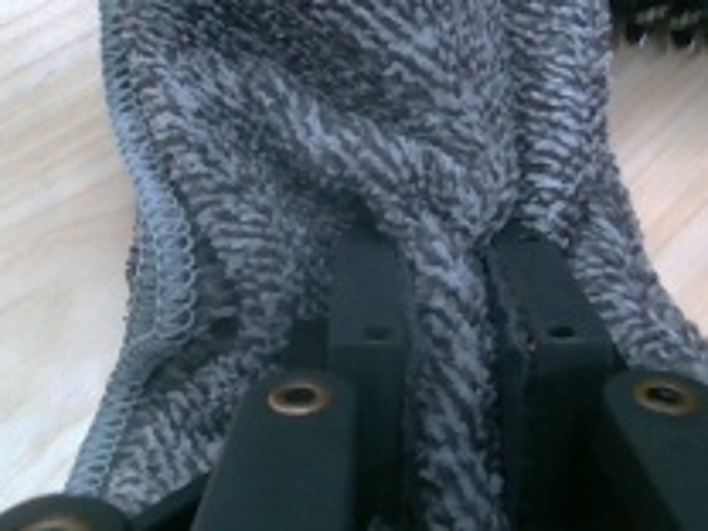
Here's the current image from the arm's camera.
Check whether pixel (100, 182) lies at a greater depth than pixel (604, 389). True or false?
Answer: True.
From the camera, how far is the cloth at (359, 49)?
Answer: 8.7 centimetres.
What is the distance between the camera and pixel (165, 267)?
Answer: 9.4 centimetres.
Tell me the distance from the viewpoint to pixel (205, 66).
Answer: 9.5 centimetres.
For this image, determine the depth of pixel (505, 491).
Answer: 8.0 centimetres.
